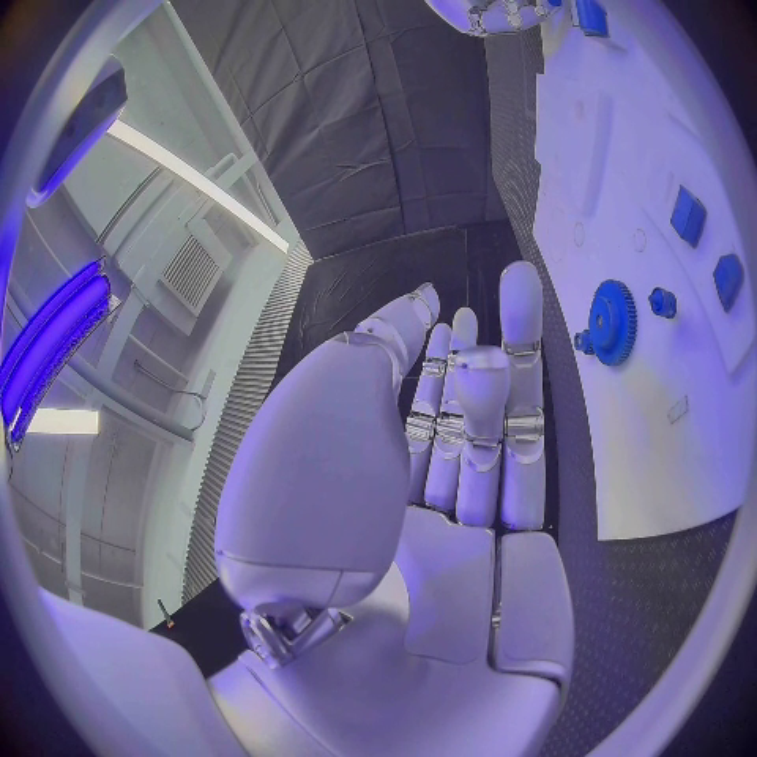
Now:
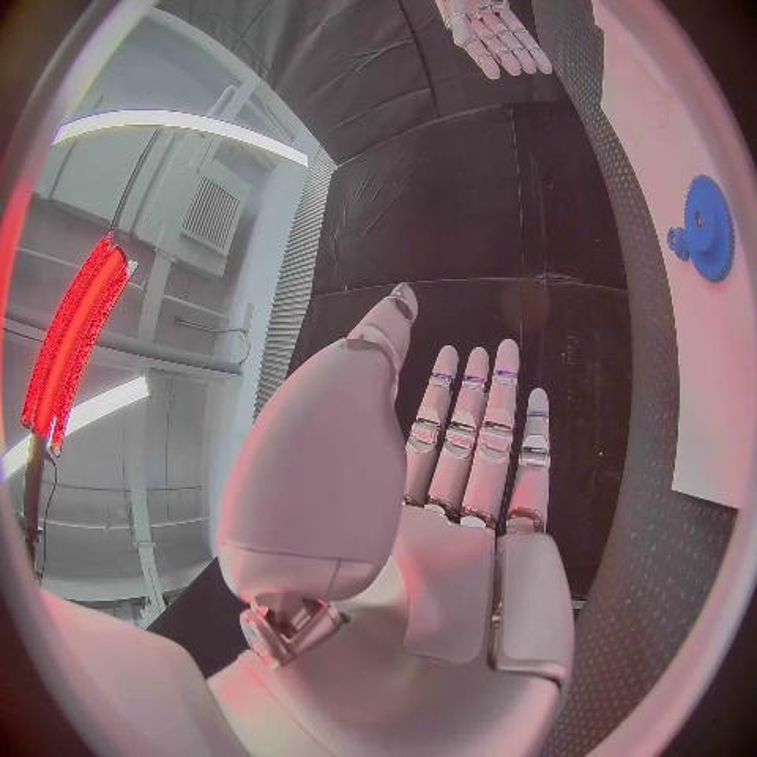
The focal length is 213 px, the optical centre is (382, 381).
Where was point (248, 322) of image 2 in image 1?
[207, 389]
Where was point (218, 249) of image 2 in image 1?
[190, 308]
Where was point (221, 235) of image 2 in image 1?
[195, 295]
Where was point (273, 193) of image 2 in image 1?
[251, 269]
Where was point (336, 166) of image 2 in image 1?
[312, 261]
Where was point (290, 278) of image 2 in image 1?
[255, 357]
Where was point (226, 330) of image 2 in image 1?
[183, 391]
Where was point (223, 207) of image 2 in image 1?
[202, 268]
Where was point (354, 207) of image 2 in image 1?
[323, 302]
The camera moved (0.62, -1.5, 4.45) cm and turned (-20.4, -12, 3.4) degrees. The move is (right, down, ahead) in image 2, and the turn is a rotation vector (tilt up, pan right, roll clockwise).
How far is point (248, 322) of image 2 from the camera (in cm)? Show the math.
Same point in image 1: (207, 389)
Lens distortion: too large to triangulate
Depth ≈ 144.4 cm
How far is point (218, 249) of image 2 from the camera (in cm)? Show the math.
Same point in image 1: (190, 308)
Lens distortion: too large to triangulate
Depth ≈ 137.8 cm
